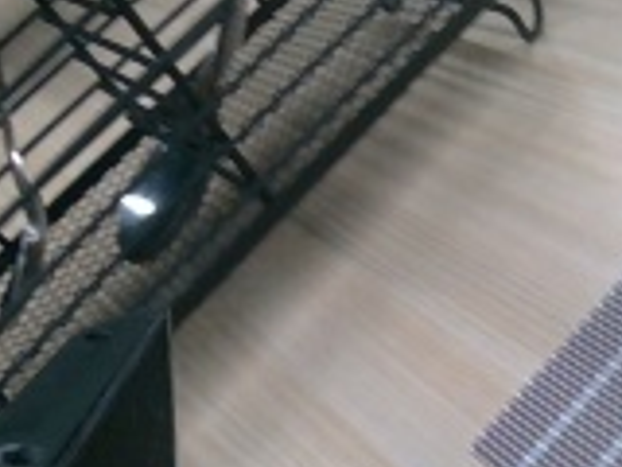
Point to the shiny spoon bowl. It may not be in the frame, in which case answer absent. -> column 153, row 208
